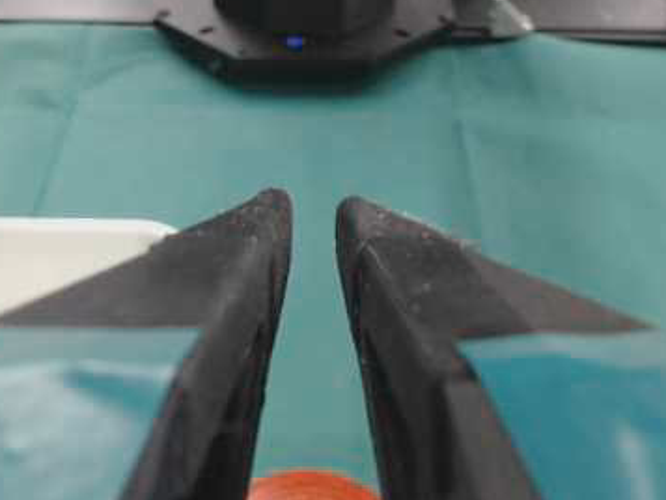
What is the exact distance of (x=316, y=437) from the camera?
1.721 ft

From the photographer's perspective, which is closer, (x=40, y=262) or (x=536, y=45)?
(x=40, y=262)

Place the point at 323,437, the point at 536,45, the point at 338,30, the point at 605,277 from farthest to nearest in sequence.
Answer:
1. the point at 536,45
2. the point at 338,30
3. the point at 605,277
4. the point at 323,437

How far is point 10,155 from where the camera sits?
0.695 meters

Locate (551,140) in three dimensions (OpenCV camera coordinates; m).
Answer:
(0.132, -0.066, 0.730)

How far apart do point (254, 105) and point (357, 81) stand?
7.3 cm

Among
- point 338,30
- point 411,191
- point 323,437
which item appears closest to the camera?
point 323,437

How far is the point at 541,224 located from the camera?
0.658 m

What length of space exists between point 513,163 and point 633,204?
0.073m

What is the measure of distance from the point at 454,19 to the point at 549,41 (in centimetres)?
8.3

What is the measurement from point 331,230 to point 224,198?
65mm

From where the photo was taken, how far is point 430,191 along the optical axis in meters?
0.682

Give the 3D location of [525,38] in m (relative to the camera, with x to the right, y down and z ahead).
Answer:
(0.135, -0.148, 0.838)

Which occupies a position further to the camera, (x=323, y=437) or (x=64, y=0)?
(x=64, y=0)

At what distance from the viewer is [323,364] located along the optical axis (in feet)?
1.846

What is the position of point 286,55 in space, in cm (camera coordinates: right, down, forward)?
(-2.8, -12.2, 74.6)

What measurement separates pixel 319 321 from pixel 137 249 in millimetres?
95

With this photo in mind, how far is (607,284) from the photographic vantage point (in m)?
0.618

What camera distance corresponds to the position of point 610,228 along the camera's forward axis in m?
0.658

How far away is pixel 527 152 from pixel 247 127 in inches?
6.63

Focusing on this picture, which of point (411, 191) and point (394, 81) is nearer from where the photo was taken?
point (411, 191)

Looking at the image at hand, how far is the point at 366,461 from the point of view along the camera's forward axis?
0.514 m

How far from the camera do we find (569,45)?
2.742 ft
